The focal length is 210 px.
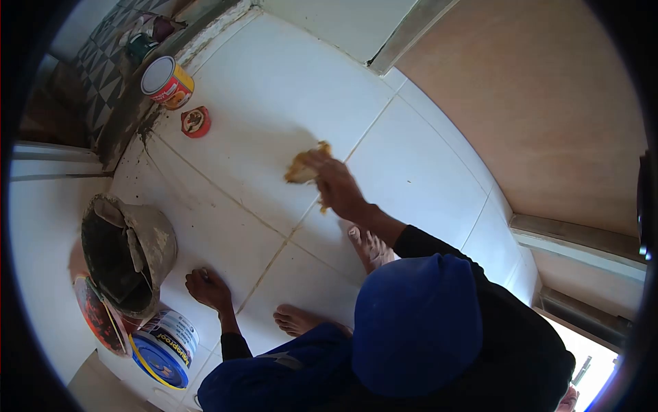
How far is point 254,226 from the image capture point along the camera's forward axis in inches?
19.41

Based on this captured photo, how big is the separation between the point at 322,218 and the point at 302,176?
14.1cm

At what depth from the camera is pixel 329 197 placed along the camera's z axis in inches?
17.00

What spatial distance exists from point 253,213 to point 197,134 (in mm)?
244

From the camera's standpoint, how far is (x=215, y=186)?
46.8cm

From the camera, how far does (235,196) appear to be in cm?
47.8

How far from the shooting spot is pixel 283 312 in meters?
0.508

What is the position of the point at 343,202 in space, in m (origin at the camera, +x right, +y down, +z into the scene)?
(0.021, -0.003, 0.424)

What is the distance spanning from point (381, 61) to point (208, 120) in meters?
0.460

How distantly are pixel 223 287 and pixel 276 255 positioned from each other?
0.543ft

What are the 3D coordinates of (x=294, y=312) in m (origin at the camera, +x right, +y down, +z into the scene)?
(-0.102, 0.292, 0.509)

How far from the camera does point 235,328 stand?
42.5cm

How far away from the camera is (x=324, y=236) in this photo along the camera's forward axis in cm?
51.8

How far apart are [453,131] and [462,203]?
237 millimetres

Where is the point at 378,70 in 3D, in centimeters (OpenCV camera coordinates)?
(12.8, -37.1, 49.1)

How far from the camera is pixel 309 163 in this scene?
0.424m

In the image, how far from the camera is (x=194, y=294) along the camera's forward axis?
444 mm
